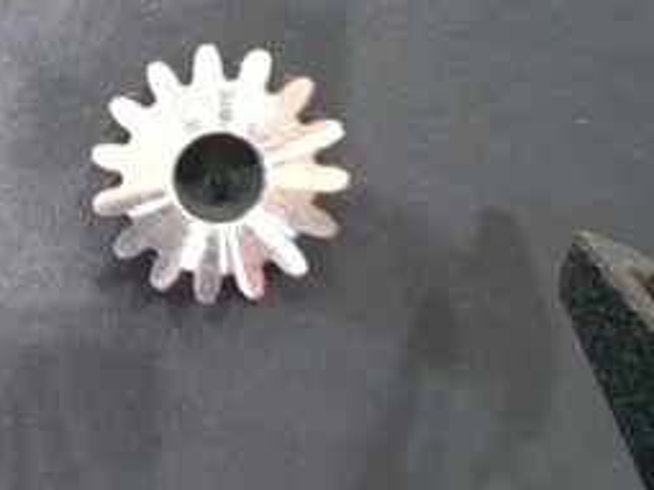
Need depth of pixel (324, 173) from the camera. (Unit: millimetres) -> 143 mm
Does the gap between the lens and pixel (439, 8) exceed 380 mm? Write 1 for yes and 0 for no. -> 0
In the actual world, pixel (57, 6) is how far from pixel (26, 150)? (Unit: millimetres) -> 27 mm
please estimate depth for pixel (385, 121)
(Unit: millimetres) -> 164 mm
